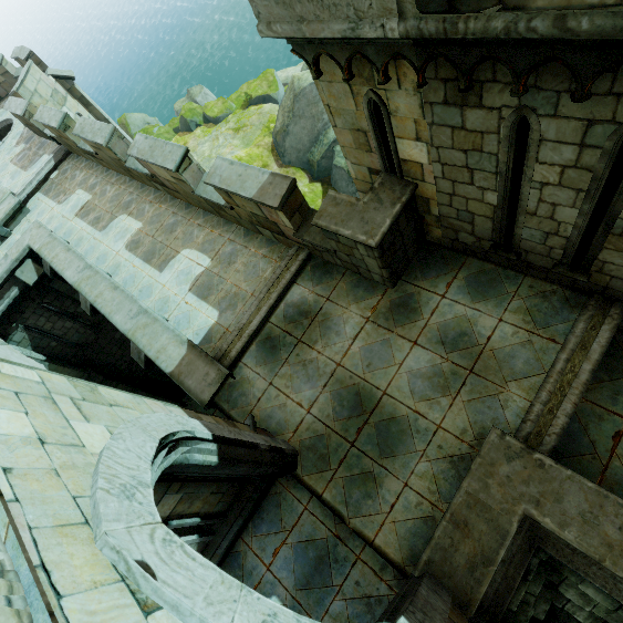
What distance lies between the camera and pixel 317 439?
6.03 m

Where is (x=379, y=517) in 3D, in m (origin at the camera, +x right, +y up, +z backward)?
(1.01, -3.06, -5.18)

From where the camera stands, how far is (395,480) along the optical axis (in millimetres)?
5292

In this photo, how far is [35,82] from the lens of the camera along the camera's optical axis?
57.1 ft

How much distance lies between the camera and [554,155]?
12.3 feet

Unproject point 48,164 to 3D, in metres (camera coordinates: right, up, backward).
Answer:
(-11.05, 6.18, -15.44)

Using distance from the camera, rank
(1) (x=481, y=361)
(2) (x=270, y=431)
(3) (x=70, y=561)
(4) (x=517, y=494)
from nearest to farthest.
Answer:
1. (3) (x=70, y=561)
2. (4) (x=517, y=494)
3. (1) (x=481, y=361)
4. (2) (x=270, y=431)

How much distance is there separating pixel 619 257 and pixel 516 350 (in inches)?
70.6

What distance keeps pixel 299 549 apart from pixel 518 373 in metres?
4.31

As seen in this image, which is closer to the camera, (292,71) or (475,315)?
(475,315)

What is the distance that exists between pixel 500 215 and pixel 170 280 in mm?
8017

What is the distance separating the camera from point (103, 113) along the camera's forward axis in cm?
2071

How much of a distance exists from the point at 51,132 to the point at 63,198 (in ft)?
8.70

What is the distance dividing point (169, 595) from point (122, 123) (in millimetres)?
39949

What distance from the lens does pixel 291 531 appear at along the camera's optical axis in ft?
18.3

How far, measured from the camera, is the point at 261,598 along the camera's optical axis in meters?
1.97

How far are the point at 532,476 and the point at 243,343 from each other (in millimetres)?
5342

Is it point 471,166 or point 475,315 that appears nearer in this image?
point 471,166

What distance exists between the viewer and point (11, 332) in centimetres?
1352

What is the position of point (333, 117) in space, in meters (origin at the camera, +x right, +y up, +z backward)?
(0.35, 2.95, -5.45)

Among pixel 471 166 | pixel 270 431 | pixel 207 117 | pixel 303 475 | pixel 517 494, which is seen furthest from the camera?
pixel 207 117

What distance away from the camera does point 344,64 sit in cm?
434
